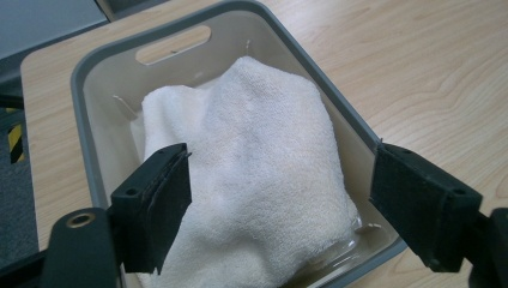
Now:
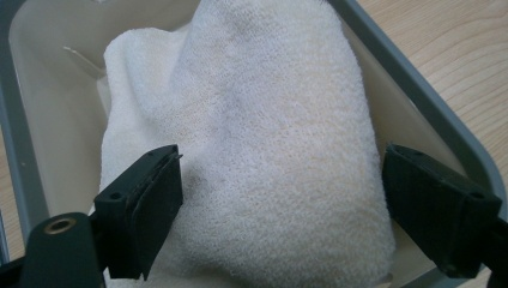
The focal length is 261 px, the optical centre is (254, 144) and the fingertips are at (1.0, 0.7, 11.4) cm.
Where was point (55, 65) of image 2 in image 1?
[107, 108]
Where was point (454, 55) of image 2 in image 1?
[404, 116]
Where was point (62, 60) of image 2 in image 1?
[111, 105]
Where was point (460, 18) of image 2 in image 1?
[407, 91]
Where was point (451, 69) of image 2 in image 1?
[402, 126]
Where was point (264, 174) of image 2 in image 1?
[275, 177]
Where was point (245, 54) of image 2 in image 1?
[259, 110]
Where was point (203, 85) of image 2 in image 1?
[229, 128]
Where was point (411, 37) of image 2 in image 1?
[373, 102]
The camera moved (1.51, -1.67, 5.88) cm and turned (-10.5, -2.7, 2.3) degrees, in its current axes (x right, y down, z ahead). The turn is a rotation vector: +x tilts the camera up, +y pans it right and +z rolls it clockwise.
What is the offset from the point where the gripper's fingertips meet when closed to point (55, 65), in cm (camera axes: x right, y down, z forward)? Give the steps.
Same point in image 1: (107, 108)
Lens distortion: small
Without the rotation = (107, 108) rotated by (10.5, 2.7, -2.3) degrees = (115, 65)
Parallax in x = 115 - 55 = 60 px
Pixels from centre = 115 - 254 = -139 px
Depth = (focal length · move right - pixels from centre · move ahead) / parallax = (261 · 1.51 - (-139) · 5.88) / 60 = (394.11 - (-817.32)) / 60 = 1211.43 / 60 = 20.2 cm
Right of the camera ≈ -15.6 cm
Down from the camera ≈ -6.2 cm
Offset = (right, down, depth) - fingertips = (-15.6, -6.2, 20.2) - (1.0, 0.7, 11.4) = (-16.6, -6.9, 8.8) cm
Between the fingers? no
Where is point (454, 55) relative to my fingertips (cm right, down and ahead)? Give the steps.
Same point in image 1: (404, 116)
Lens distortion: small
Without the rotation = (404, 116) rotated by (10.5, 2.7, -2.3) degrees = (425, 58)
Parallax in x = 425 - 454 = -29 px
Pixels from centre = 425 - 254 = 171 px
Depth = (focal length · move right - pixels from centre · move ahead) / parallax = (261 · 1.51 - 171 · 5.88) / (-29) = (394.11 - 1005.48) / (-29) = -611.37 / (-29) = 21.1 cm
Right of the camera ≈ 16.4 cm
Down from the camera ≈ -7.3 cm
Offset = (right, down, depth) - fingertips = (16.4, -7.3, 21.1) - (1.0, 0.7, 11.4) = (15.4, -8.0, 9.7) cm
Between the fingers? no
